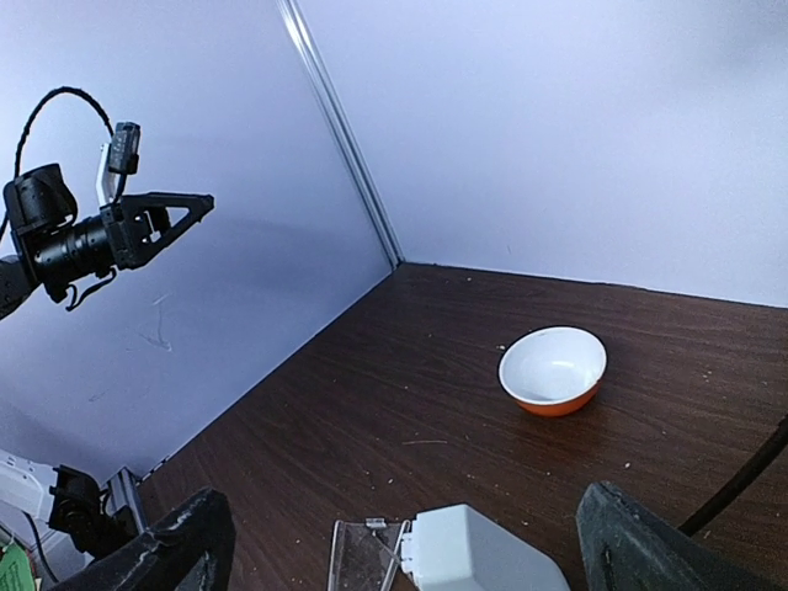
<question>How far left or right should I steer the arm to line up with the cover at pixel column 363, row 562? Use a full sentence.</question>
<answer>The arm's lateral step to align the jaws with the cover at pixel column 363, row 562 is 3.7 cm left.</answer>
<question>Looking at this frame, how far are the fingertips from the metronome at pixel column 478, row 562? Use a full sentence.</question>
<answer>The distance separating the metronome at pixel column 478, row 562 from the fingertips is 9.2 cm.</answer>
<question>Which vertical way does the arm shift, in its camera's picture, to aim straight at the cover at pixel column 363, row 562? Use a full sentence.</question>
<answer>In image space, the end effector points at the cover at pixel column 363, row 562 after moving down.</answer>
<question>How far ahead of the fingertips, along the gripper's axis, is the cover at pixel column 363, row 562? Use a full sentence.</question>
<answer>The gripper's remaining advance to be level with the cover at pixel column 363, row 562 is 15.6 cm.</answer>
